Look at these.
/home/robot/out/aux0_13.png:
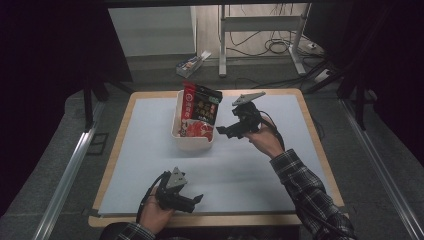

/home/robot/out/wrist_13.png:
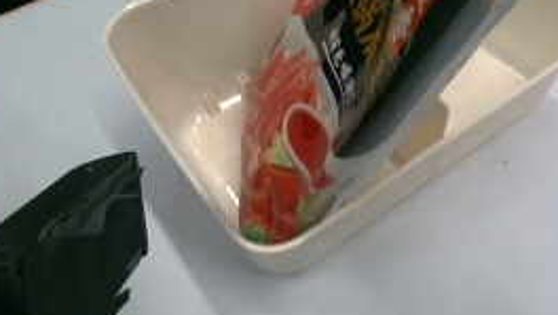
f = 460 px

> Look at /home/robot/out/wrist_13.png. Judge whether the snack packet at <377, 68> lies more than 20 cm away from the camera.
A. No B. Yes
A.
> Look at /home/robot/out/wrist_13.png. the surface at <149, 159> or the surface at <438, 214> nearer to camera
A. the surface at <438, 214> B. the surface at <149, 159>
A.
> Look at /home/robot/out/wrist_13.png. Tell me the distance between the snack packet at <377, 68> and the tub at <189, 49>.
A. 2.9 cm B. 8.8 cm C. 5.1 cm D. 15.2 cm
D.
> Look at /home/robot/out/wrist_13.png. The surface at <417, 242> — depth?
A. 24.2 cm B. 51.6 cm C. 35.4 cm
A.
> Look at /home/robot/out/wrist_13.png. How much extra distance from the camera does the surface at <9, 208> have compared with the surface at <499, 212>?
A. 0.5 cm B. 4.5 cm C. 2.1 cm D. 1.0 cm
B.
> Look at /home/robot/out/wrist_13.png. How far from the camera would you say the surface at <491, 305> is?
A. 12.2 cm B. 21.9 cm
B.
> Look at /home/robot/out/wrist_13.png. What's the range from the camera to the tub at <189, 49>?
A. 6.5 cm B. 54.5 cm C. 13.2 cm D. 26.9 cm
D.
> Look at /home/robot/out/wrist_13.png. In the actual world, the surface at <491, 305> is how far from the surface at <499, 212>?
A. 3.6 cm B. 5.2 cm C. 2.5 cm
B.
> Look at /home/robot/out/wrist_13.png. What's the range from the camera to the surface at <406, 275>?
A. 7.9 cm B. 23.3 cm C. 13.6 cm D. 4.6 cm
B.
